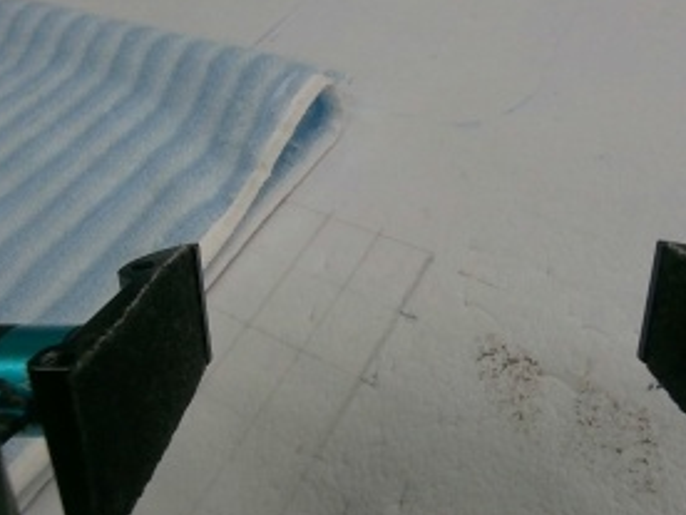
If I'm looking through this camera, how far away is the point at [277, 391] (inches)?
Roughly 5.9 in.
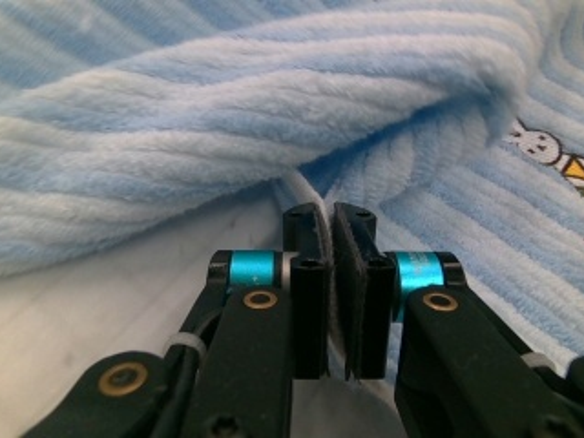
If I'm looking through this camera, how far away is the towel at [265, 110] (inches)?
Roughly 4.0 in.
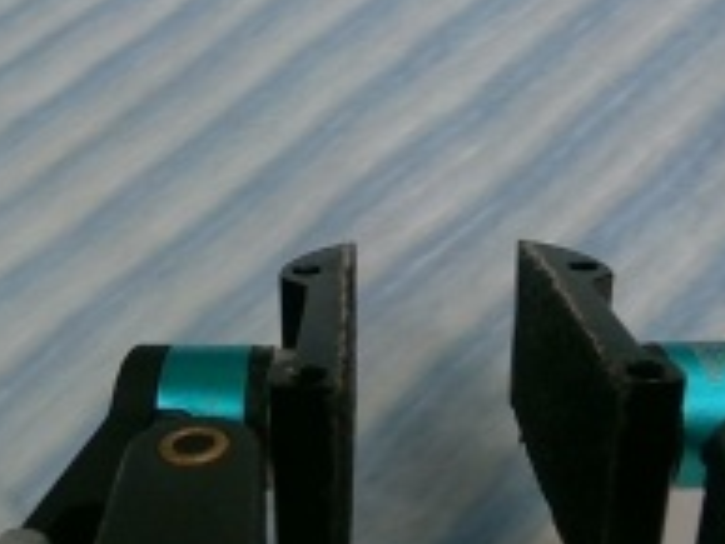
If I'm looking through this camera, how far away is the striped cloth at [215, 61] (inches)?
Roughly 7.4 in.
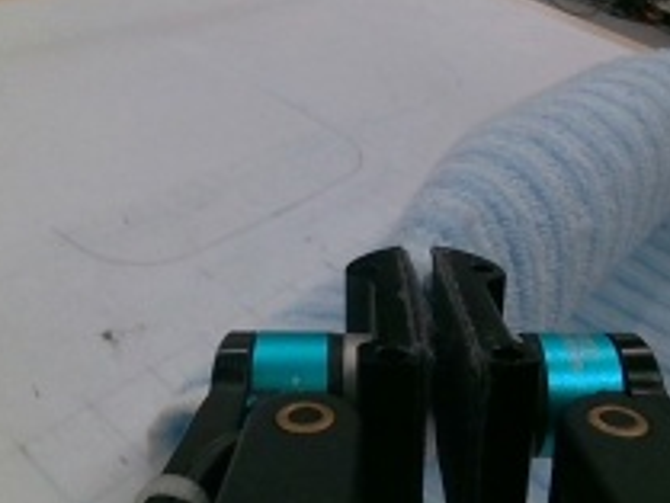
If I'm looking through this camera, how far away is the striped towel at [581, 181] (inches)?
Roughly 7.9 in.
